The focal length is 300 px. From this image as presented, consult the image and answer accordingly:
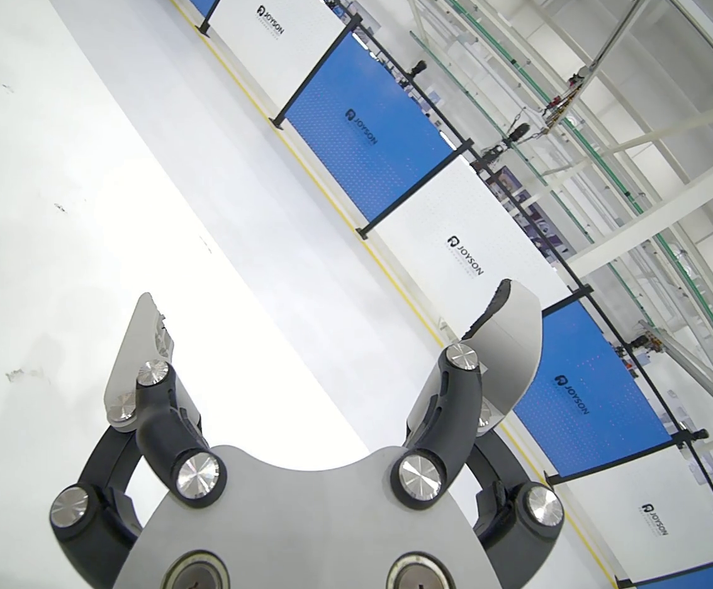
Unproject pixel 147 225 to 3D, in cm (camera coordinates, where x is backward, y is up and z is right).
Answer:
(-30.1, 7.3, -23.2)

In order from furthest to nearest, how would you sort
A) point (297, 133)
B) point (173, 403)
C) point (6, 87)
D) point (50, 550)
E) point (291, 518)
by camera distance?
point (297, 133), point (6, 87), point (50, 550), point (173, 403), point (291, 518)

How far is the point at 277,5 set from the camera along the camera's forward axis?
2072mm

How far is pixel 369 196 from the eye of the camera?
2388 mm

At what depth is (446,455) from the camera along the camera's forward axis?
7.0cm

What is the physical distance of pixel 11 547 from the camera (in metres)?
0.131

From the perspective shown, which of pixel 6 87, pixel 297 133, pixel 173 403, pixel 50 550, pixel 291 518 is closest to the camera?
pixel 291 518

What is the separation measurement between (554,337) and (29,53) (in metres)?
2.772

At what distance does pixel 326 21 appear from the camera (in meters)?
2.005

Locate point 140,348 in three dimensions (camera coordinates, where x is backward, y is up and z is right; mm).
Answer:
(-92, -18, -71)

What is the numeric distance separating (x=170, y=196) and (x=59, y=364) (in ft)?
0.768

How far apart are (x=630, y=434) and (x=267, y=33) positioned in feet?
13.712

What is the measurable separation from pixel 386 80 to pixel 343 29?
50.4 cm

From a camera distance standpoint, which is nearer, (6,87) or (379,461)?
(379,461)

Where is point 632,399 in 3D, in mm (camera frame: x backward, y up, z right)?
(-2219, -746, 1946)

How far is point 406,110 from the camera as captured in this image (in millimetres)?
2082

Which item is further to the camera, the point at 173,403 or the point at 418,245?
the point at 418,245

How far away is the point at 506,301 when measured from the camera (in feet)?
0.325

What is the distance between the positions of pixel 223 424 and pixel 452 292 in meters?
2.402

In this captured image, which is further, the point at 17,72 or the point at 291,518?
the point at 17,72

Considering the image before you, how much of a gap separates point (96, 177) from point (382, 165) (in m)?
2.216

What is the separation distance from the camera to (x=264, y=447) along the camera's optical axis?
0.275 metres

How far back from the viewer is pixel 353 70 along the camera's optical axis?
208.6cm
